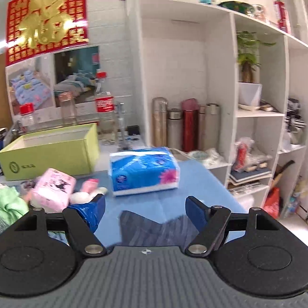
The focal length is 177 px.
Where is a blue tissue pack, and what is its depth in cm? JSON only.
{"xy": [144, 170], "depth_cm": 33.0}
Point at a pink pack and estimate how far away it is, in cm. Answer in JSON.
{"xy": [54, 189], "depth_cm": 29.9}
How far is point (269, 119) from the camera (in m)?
0.718
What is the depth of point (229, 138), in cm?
62.1
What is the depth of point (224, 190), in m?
0.342
